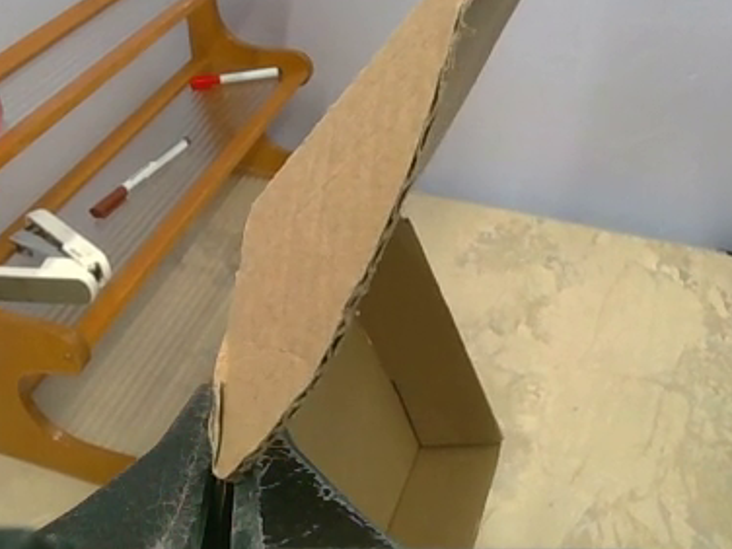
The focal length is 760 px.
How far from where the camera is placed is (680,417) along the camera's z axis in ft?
2.257

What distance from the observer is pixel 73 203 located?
65.1 centimetres

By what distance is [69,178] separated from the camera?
0.676m

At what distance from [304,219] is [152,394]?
622mm

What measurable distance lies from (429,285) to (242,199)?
0.530 meters

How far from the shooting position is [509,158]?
3.065 ft

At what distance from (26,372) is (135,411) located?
149 mm

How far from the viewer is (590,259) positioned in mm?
857

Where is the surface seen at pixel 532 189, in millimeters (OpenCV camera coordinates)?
(199, -102, 947)

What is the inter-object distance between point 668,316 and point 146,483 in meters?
0.769

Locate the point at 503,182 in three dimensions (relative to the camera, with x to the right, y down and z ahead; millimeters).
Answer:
(165, -113, 954)

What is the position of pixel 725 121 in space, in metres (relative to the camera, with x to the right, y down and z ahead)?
(0.372, -0.159, 0.834)

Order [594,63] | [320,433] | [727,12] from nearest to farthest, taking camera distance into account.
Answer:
[320,433], [727,12], [594,63]

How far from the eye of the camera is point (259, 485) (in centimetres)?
9.3

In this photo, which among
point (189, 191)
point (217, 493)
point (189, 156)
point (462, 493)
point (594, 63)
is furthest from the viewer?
point (594, 63)

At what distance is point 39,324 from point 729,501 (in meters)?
0.540

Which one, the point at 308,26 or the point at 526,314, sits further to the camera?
the point at 308,26

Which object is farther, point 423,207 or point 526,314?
point 423,207

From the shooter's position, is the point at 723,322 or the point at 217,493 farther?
the point at 723,322

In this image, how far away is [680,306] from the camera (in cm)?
80.2

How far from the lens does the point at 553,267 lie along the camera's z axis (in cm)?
84.6

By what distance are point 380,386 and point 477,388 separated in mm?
63

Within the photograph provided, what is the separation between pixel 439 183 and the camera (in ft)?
3.225
